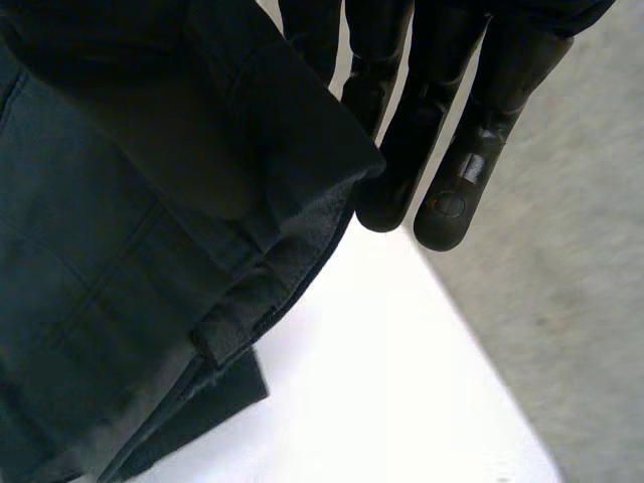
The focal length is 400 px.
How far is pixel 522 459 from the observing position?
1.889 ft

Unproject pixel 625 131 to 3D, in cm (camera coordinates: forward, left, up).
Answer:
(51.2, -40.0, 13.9)

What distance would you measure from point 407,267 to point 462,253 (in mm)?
99

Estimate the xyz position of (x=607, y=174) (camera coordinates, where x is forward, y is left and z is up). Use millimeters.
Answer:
(530, -390, 86)

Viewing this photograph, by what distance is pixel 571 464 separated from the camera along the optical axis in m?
0.614

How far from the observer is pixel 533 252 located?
0.597 metres

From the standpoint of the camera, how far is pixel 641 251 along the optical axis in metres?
0.522

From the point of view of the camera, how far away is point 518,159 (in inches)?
23.19

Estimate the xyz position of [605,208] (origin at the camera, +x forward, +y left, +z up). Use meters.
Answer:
(0.538, -0.393, 0.040)

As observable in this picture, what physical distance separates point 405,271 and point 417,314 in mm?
73

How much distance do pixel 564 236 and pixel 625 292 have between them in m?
0.105

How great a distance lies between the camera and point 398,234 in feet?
2.235

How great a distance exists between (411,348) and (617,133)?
396 millimetres

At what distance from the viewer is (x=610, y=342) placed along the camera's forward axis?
1.832 ft

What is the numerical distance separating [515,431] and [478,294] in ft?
0.700

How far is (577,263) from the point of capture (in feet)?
1.858

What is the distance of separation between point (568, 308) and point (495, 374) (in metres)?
0.158

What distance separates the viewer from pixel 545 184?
1.881 feet
